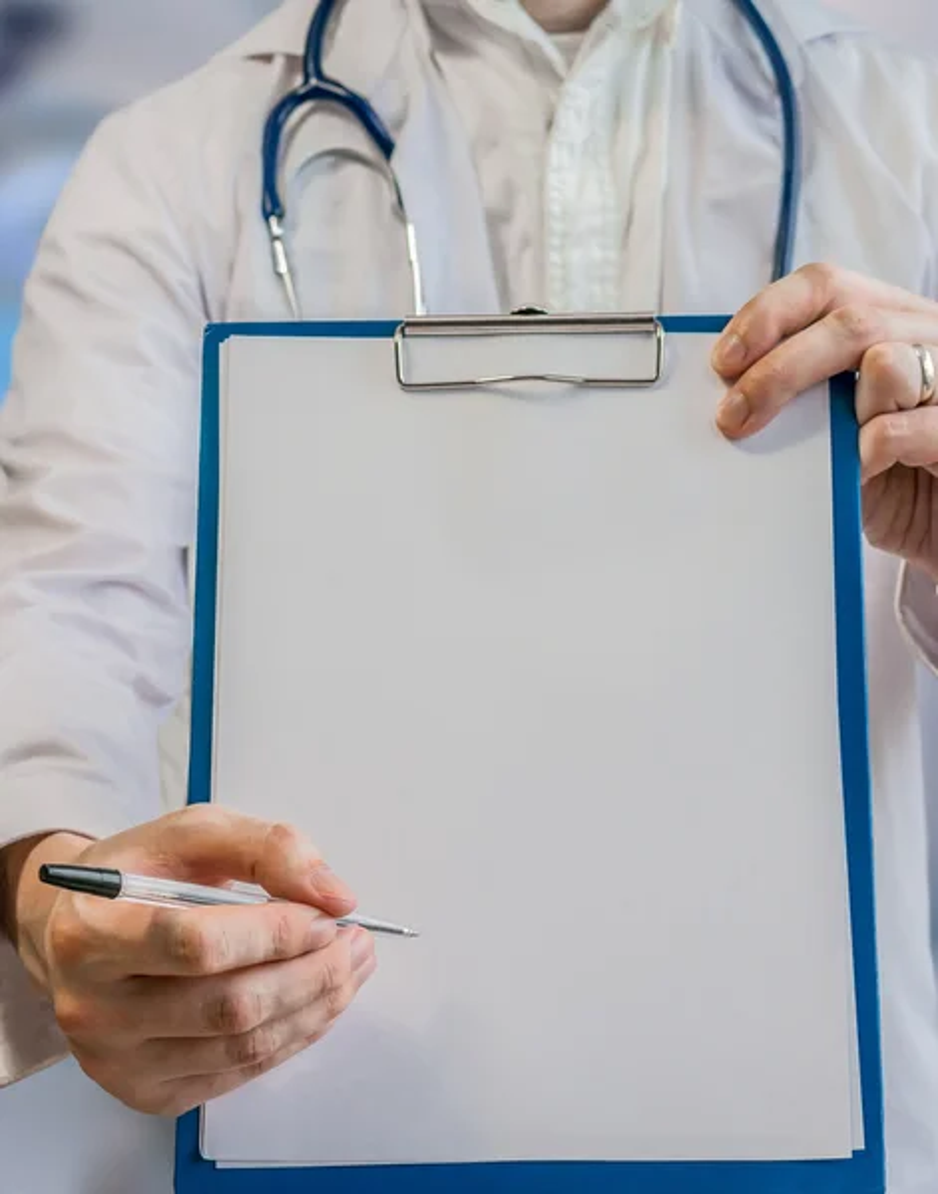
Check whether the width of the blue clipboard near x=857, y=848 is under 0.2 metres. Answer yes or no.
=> No
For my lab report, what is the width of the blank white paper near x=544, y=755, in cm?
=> 21
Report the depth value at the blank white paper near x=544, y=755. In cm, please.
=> 71
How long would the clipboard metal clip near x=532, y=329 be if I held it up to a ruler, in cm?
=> 9
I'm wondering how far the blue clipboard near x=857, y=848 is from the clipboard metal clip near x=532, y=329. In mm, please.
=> 211
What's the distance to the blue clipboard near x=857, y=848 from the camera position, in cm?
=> 70
